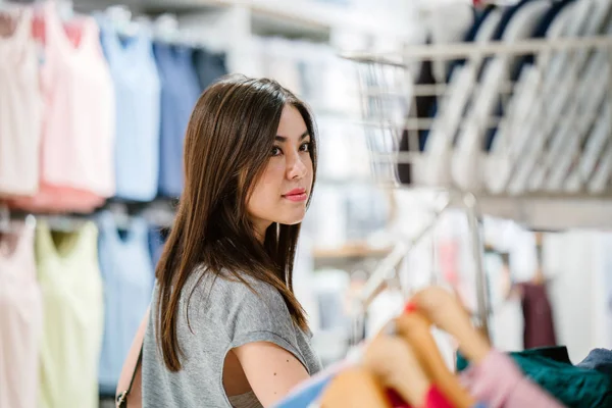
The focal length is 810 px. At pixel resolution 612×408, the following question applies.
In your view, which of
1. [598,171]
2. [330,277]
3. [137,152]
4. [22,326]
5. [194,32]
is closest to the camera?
[598,171]

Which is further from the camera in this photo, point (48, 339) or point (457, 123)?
point (48, 339)

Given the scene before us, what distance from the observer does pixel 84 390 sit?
9.21ft

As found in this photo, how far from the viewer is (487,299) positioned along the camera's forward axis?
1.61 metres

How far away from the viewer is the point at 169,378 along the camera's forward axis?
1.37 metres

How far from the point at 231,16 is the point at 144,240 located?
1.14 meters

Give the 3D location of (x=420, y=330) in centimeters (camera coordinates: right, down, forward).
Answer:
(13, 14, 90)

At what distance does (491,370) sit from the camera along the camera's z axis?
0.83m

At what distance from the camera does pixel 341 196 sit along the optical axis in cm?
443

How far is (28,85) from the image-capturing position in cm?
267

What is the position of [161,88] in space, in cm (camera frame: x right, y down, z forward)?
(-58, -46, 323)

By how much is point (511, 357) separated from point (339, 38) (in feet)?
11.8

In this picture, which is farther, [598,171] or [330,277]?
[330,277]

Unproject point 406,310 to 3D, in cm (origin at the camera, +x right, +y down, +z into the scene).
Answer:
(12, 12, 94)

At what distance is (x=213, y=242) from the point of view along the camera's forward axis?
54.4 inches

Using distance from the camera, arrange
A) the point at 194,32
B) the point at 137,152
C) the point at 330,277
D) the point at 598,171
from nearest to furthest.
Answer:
the point at 598,171, the point at 137,152, the point at 194,32, the point at 330,277

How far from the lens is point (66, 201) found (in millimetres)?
2865

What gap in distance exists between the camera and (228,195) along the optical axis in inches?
55.5

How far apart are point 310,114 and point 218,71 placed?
6.73 ft

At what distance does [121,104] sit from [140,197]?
14.1 inches

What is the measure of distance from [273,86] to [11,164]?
1.49m

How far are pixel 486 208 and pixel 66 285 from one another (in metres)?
1.86
